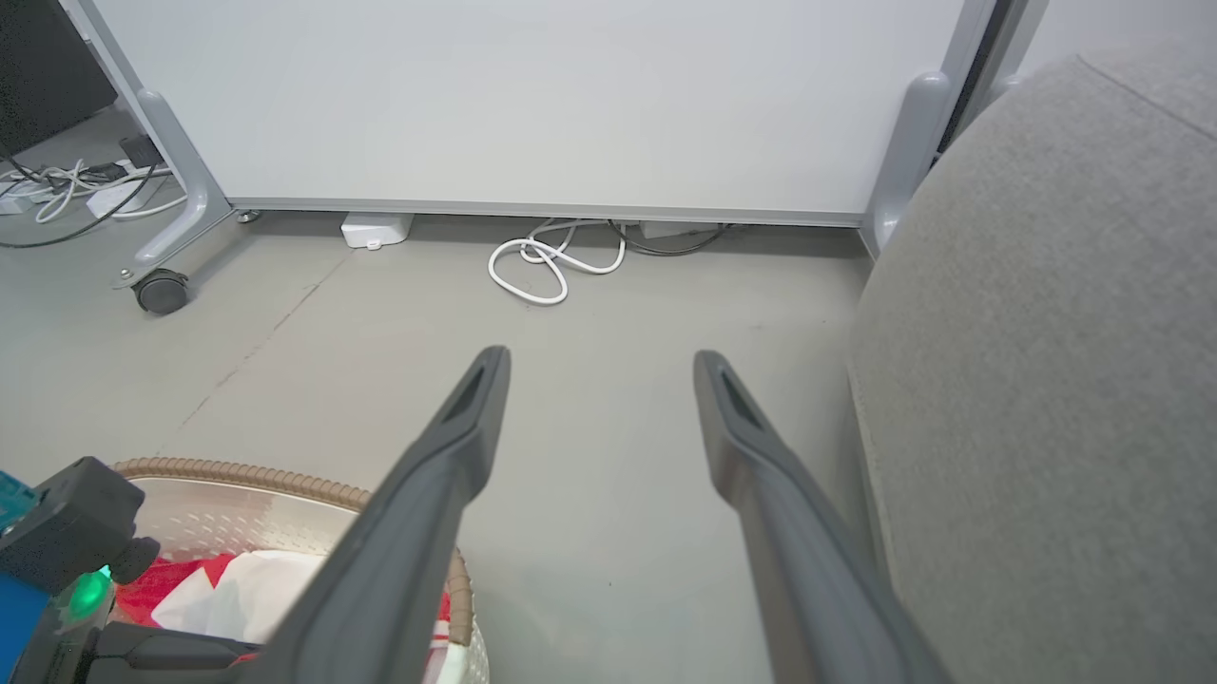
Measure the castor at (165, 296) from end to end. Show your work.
True size ≈ 6.0 cm
Edges: (153, 271), (173, 312)
Size in the image = sqrt((173 - 153)^2 + (312 - 271)^2) = 46 px
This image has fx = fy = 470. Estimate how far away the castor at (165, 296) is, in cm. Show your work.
Depth = focal length * true size / size in the image = 470 * 6.0 / 46 = 61.3 cm
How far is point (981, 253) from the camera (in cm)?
20.3
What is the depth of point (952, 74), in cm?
45.0
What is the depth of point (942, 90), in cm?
45.4
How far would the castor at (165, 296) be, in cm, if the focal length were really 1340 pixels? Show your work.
Depth = focal length * true size / size in the image = 1340 * 6.0 / 46 = 174.8 cm
